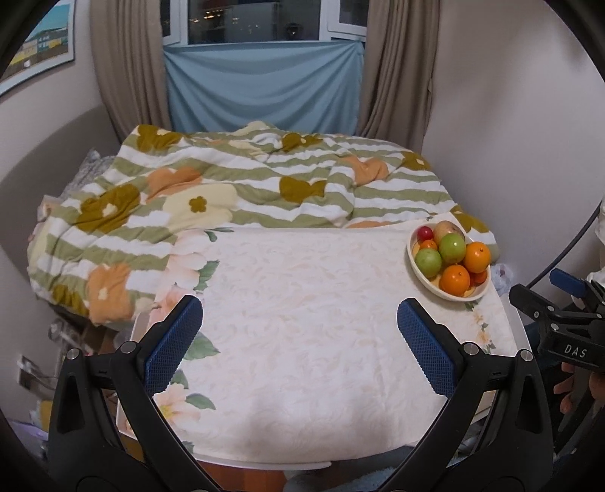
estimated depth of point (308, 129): 151 centimetres
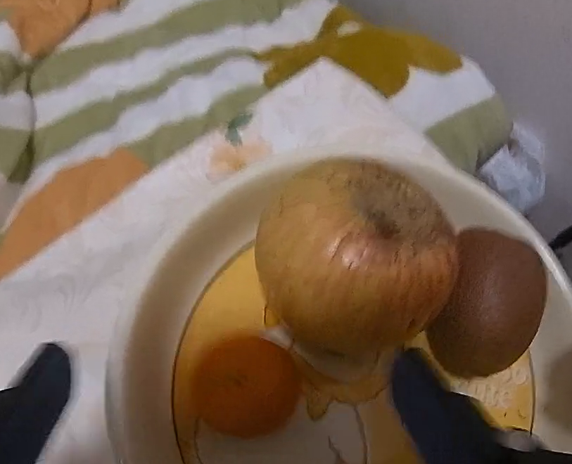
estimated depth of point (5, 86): 44 centimetres
